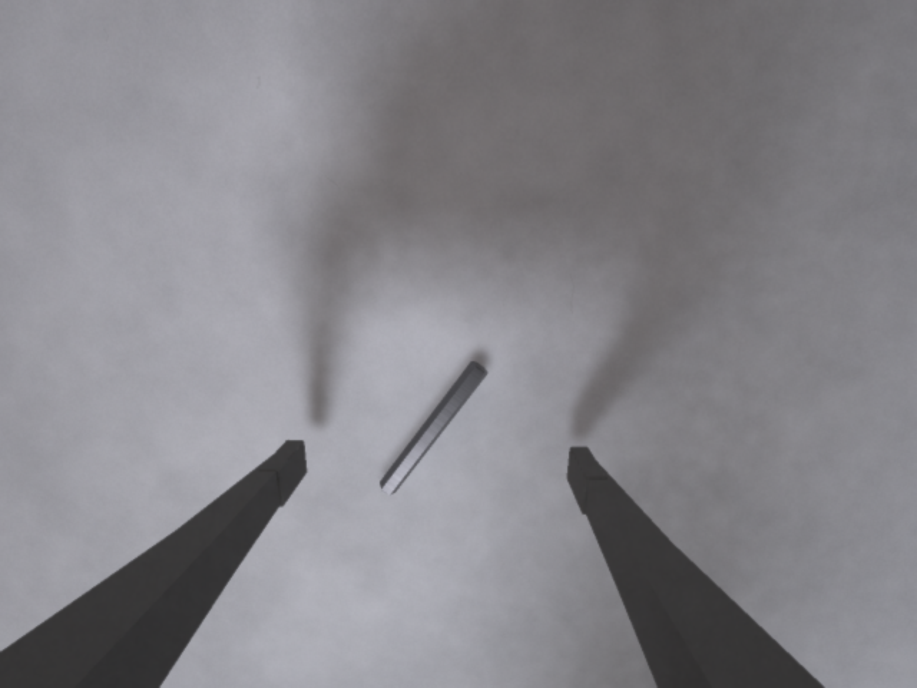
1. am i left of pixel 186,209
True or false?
False
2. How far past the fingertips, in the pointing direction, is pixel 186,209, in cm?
1.9 cm
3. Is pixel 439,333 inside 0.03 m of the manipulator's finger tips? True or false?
False
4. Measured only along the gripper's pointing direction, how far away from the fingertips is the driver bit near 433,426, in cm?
0.8 cm
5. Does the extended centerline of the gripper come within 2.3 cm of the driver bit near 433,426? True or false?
True
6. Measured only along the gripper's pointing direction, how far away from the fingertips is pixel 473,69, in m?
0.018 m
